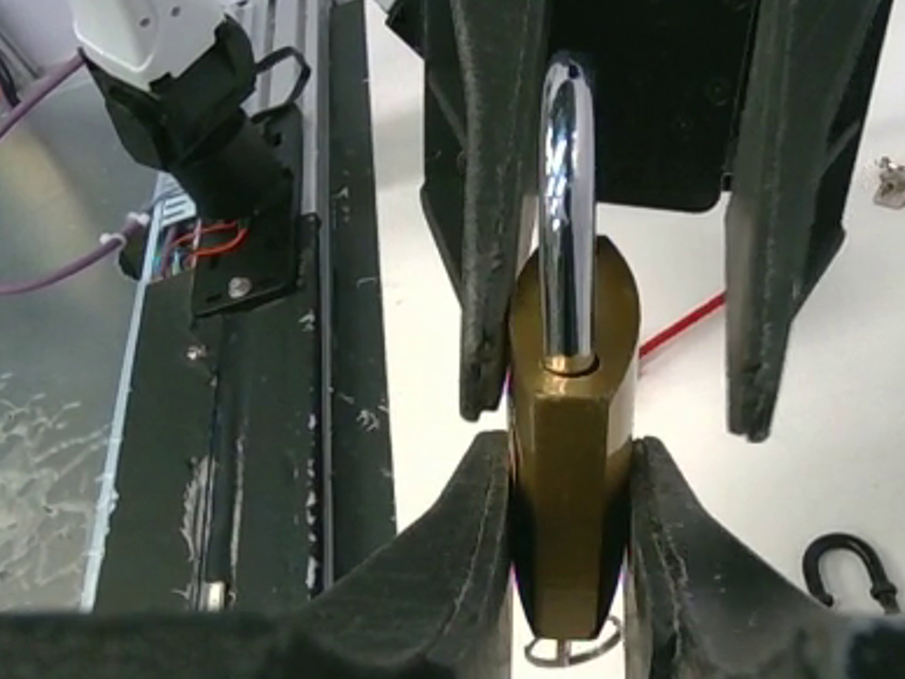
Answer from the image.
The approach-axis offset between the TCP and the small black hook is 9.6 cm.
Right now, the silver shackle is 5.8 cm from the gripper tips.
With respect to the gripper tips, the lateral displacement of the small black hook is 10.1 cm to the right.
